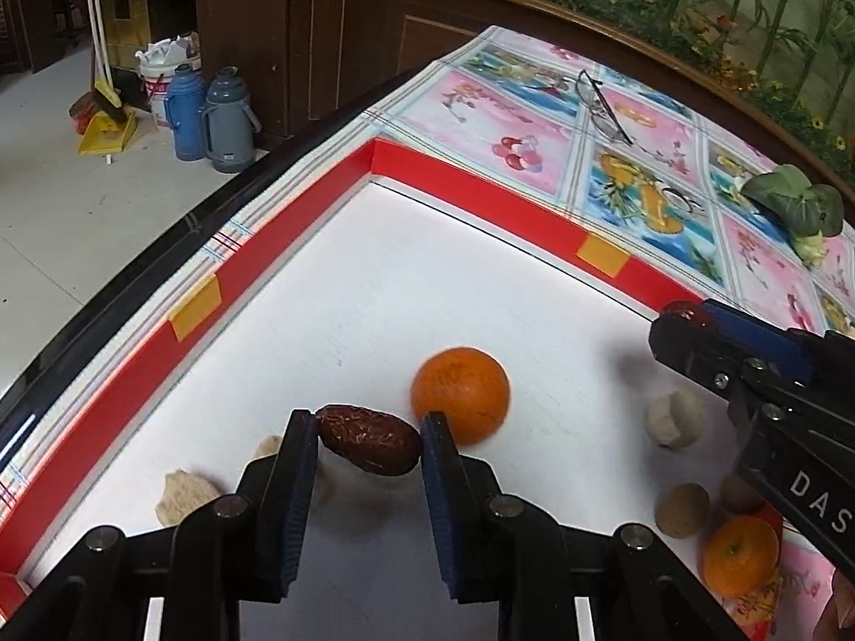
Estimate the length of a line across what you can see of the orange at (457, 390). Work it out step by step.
Real span ~ 3.0 cm
Endpoints: (420, 367), (503, 419)
Span in the image = sqrt((503 - 420)**2 + (419 - 367)**2) = 98 px
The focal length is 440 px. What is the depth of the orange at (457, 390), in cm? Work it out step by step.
Depth = focal length * real span / span in the image = 440 * 3.0 / 98 = 13.5 cm
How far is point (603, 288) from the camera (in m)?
0.196
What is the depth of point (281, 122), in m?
1.340
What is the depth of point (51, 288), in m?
1.039
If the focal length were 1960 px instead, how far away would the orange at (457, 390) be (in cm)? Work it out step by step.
Depth = focal length * real span / span in the image = 1960 * 3.0 / 98 = 60.0 cm
